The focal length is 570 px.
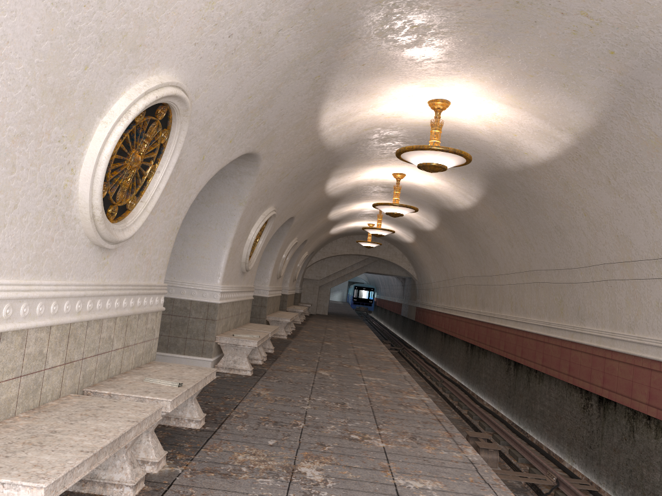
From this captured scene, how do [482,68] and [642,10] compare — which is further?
[482,68]

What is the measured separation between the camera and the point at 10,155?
2.63 meters

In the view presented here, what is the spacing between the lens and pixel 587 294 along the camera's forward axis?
8873 millimetres

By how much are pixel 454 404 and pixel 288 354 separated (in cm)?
491

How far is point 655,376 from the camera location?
6.94 m

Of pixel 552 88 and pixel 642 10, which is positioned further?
pixel 552 88

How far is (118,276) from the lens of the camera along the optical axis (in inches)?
169

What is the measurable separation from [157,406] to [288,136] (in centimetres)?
434

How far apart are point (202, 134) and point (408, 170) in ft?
25.2

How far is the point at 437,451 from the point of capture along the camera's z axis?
5.26 metres

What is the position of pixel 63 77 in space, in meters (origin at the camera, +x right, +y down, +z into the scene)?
(-1.30, -0.82, 2.77)

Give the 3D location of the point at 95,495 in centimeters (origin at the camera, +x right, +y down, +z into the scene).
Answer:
(-139, 146, 338)

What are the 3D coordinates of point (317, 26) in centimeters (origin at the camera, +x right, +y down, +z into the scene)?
(-11, -185, 478)

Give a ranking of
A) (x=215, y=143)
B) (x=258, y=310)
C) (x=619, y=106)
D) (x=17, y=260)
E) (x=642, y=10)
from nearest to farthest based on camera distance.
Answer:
(x=17, y=260) → (x=642, y=10) → (x=215, y=143) → (x=619, y=106) → (x=258, y=310)

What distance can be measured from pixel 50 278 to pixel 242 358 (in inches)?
204

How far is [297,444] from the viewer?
4.95m

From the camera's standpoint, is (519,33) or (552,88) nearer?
(519,33)

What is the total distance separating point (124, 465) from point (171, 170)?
7.02 feet

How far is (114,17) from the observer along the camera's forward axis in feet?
9.41

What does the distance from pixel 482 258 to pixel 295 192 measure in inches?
240

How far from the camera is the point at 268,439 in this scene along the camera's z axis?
16.4 feet

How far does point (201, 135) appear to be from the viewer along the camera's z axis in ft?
16.1

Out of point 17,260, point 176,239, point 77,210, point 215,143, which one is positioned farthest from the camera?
point 176,239
